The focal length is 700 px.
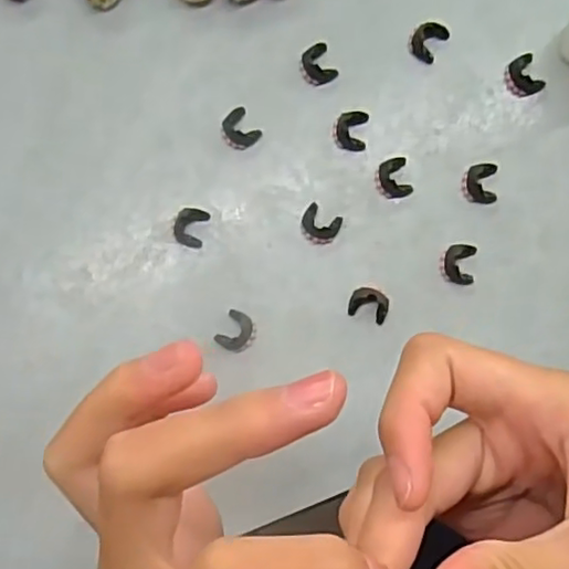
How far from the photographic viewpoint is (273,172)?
11.51 inches

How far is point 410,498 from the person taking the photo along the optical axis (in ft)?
0.539

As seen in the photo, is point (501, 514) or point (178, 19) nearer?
point (501, 514)

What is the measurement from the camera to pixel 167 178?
295 millimetres

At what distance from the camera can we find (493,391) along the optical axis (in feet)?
0.594

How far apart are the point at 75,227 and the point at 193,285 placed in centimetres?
5.6

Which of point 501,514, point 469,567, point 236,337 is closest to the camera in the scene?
point 469,567

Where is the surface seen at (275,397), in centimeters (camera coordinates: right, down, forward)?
(-0.2, 2.3, 13.9)

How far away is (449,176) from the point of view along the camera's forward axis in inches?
11.45

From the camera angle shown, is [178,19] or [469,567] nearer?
[469,567]

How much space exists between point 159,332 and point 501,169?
15.6cm

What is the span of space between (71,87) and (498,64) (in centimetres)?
18.1

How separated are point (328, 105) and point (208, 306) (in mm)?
98

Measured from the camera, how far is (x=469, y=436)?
7.55 inches

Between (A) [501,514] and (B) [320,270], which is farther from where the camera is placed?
(B) [320,270]

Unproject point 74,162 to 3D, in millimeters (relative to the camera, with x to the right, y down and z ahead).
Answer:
(-89, -52, 299)

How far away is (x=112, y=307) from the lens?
0.952ft

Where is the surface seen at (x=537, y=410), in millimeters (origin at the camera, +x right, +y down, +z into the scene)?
(65, 33, 180)

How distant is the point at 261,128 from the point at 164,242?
6.3 centimetres

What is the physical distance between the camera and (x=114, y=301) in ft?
0.952

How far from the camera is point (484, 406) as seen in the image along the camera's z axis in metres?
0.183

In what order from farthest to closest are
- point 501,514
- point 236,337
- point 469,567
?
1. point 236,337
2. point 501,514
3. point 469,567

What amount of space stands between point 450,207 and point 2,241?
0.188m
